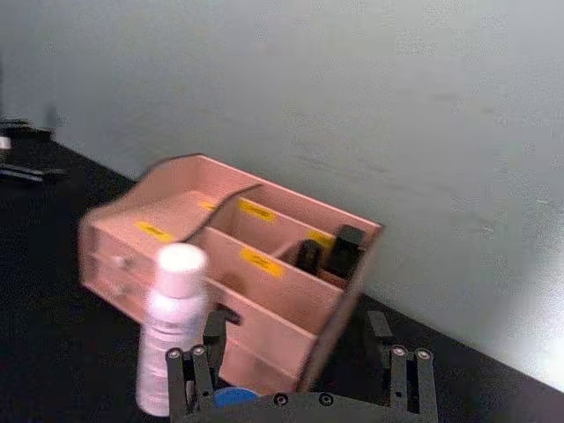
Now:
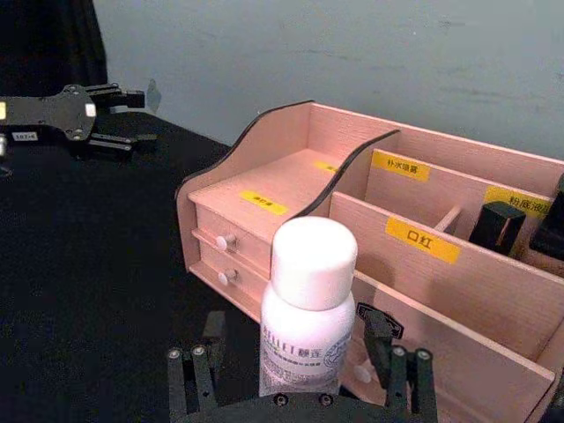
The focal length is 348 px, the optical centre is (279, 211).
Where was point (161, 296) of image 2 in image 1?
[58, 306]
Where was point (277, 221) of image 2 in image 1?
[163, 246]
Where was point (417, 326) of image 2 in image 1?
[249, 316]
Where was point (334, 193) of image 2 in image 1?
[206, 227]
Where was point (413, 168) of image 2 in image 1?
[265, 213]
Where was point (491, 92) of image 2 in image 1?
[325, 164]
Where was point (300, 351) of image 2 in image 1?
[171, 324]
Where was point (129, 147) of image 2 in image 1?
[37, 178]
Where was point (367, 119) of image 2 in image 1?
[240, 173]
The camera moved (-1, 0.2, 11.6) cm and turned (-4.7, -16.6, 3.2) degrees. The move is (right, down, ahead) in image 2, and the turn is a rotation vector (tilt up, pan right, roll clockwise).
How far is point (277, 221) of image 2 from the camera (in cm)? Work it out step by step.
In image 1: (163, 246)
Lens distortion: small
With the camera's turn undone = (163, 246) rotated by (4.7, 16.6, -3.2) degrees = (269, 219)
Disparity in x = 269 - 277 = -8 px, too small to triangulate
Depth by eye ≈ 27.4 cm
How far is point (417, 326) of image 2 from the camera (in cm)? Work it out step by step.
In image 1: (249, 316)
Lens distortion: small
With the camera's turn undone = (249, 316) rotated by (4.7, 16.6, -3.2) degrees = (356, 286)
Disparity in x = 356 - 417 = -61 px
Pixels from centre = 356 - 279 = 77 px
Depth = (focal length · move right - pixels from centre · move ahead) / disparity = (348 · (-1) - 77 · 11.6) / (-61) = (-348 - 893.2) / (-61) = -1241.2 / (-61) = 20.3 cm
